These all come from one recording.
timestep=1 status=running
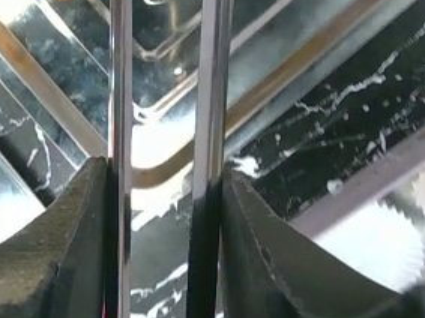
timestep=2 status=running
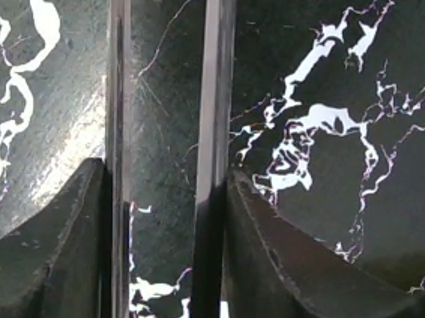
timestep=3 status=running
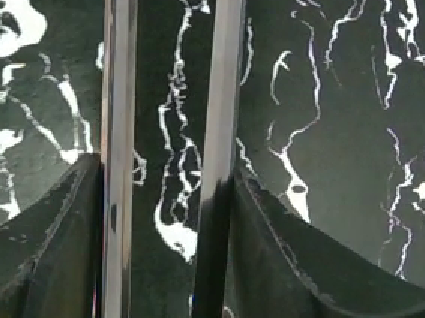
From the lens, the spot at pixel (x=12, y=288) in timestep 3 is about 71 millimetres away.
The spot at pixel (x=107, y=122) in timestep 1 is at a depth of 316 millimetres.
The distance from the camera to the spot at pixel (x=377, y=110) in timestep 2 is 284 millimetres.
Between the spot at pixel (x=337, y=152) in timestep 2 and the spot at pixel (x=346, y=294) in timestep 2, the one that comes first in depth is the spot at pixel (x=346, y=294) in timestep 2.
